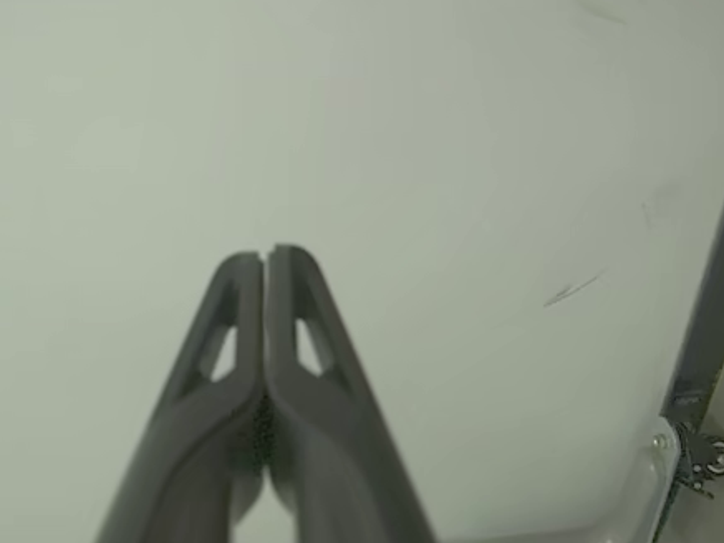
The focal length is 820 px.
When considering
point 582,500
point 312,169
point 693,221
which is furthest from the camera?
point 582,500

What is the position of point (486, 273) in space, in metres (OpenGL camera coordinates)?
(0.102, -0.001, -0.710)

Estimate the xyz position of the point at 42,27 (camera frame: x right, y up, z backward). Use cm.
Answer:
(-20.7, 16.0, -50.8)

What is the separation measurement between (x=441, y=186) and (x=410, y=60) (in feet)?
0.361

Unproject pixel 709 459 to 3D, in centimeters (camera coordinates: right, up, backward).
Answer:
(31.5, -17.2, -81.8)

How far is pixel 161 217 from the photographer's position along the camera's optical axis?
614 mm

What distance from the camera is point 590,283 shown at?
2.420 feet

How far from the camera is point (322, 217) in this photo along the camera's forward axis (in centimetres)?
64.4

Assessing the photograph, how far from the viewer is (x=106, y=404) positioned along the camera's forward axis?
72.0 centimetres

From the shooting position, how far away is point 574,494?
0.913m

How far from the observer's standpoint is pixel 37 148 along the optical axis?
557 mm

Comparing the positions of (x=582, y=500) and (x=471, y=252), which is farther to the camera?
(x=582, y=500)

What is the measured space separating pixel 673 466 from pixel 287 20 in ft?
1.789

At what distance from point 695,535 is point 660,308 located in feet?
0.952

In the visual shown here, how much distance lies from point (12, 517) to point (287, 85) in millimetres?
523

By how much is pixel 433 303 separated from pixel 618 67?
236 millimetres

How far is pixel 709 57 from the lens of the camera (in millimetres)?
624

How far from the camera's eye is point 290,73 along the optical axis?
56.5 cm

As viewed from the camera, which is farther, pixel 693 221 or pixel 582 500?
pixel 582 500

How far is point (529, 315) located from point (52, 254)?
40.9cm

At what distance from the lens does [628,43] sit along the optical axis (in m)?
0.604

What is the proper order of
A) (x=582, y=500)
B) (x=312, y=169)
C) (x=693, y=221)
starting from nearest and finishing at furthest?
1. (x=312, y=169)
2. (x=693, y=221)
3. (x=582, y=500)
